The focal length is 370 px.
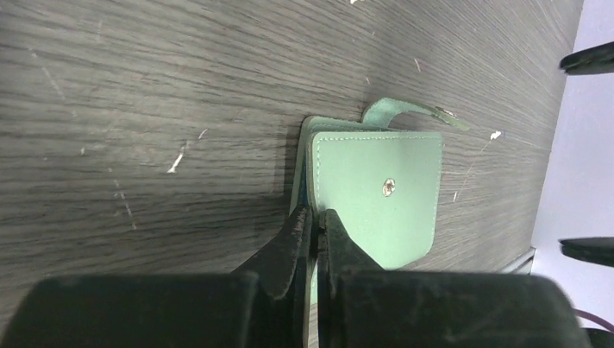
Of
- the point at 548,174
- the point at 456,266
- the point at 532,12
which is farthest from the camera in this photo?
the point at 548,174

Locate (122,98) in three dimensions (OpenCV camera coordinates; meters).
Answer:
(-0.048, -0.020, 0.099)

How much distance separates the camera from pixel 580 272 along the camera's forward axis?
546 millimetres

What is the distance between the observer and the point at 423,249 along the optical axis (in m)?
0.209

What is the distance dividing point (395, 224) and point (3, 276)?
5.87 inches

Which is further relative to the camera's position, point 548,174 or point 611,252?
point 548,174

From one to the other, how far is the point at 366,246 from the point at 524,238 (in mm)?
446

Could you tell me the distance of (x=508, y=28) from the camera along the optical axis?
0.992ft

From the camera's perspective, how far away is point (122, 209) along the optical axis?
104 mm

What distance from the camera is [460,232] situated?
0.309 meters

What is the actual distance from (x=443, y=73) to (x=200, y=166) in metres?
0.175

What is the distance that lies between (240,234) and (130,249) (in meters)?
0.039

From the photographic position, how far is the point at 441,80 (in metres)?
0.231

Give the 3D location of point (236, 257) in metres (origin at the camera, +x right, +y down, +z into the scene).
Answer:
(-0.026, 0.031, 0.138)

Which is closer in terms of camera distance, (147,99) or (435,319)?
(435,319)

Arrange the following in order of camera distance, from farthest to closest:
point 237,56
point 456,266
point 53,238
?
1. point 456,266
2. point 237,56
3. point 53,238

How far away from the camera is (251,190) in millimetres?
137

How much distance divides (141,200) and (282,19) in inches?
3.04

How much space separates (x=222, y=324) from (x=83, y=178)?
81mm

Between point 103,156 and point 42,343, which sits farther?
point 103,156

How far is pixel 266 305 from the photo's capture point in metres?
0.044

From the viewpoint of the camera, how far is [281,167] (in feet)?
0.477

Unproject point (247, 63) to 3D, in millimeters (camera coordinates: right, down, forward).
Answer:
(-20, -37, 125)
